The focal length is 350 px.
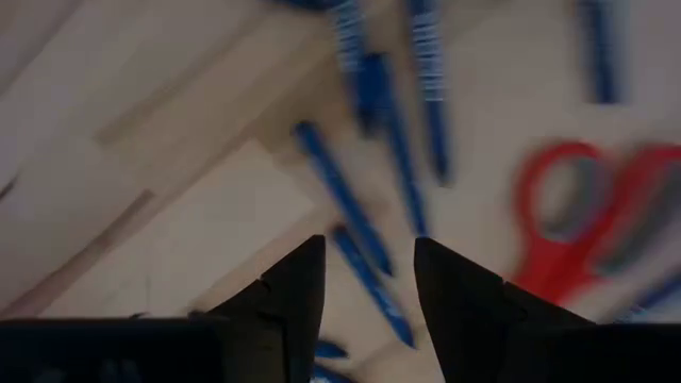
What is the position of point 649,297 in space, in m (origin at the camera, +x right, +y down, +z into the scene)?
(0.170, 0.057, 0.189)

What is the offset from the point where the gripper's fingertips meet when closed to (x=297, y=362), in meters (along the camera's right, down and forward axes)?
(-0.019, 0.015, -0.040)

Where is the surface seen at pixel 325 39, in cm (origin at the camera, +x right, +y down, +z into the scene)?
(-0.7, -5.8, 12.8)

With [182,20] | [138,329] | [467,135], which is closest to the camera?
[138,329]

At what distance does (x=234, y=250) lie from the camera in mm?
165

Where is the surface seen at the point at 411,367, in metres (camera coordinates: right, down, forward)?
(0.041, 0.105, 0.207)

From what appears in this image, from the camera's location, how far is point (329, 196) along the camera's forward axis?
0.15m

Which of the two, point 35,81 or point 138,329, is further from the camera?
point 35,81

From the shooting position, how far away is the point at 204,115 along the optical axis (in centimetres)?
13.7

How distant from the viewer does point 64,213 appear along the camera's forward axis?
15.1 centimetres

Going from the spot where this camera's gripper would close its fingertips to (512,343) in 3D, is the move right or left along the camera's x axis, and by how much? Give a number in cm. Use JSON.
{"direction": "right", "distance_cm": 1.8}

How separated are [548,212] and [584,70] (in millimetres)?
65

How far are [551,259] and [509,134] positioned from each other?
0.07 metres

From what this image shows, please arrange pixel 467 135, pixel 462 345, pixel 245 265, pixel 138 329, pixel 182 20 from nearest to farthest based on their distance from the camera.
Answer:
pixel 138 329, pixel 462 345, pixel 182 20, pixel 467 135, pixel 245 265

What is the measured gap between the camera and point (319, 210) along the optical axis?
0.518 ft

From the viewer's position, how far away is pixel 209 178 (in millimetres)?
148

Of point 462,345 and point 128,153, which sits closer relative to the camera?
point 462,345

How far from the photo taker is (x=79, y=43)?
0.404 ft

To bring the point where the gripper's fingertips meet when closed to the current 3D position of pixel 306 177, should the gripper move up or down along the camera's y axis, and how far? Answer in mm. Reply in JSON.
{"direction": "up", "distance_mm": 27}

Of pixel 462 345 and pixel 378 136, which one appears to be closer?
pixel 462 345

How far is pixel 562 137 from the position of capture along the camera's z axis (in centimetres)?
14.9

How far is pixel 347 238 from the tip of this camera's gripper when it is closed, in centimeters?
5.3

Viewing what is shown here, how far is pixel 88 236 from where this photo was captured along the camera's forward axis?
0.16 m

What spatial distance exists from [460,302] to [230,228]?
11.6 centimetres

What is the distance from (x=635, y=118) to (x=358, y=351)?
178 mm

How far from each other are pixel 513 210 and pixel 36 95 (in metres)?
0.20

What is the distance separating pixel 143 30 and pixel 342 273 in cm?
13.3
